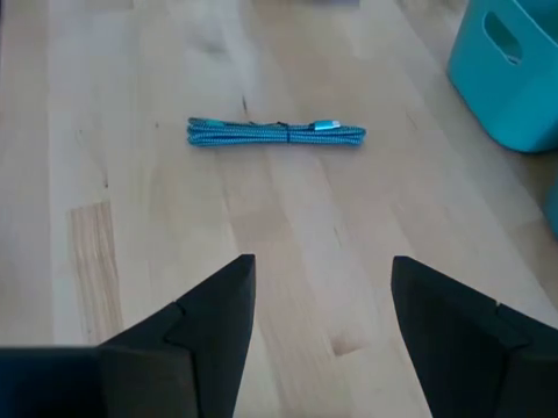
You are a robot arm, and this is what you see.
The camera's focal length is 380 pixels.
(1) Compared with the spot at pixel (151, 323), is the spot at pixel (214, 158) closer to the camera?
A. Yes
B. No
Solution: B
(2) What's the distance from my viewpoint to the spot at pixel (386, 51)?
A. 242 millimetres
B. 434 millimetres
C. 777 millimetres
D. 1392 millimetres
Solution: B
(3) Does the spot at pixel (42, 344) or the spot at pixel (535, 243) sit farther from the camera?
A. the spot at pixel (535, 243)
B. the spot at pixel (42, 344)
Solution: A
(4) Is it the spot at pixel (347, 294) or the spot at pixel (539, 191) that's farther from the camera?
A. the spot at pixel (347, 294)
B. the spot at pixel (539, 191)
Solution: B
